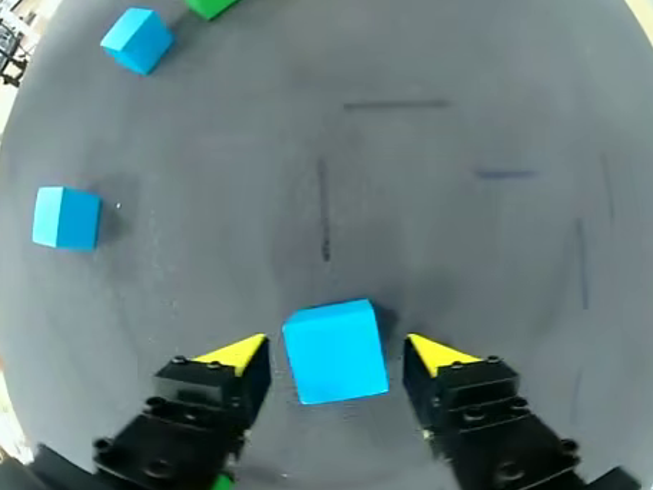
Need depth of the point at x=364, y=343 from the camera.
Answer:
Approximately 91 mm
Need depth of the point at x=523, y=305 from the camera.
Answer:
Approximately 115 mm
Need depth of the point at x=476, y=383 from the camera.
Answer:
Approximately 65 mm
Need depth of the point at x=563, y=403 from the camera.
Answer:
Approximately 109 mm
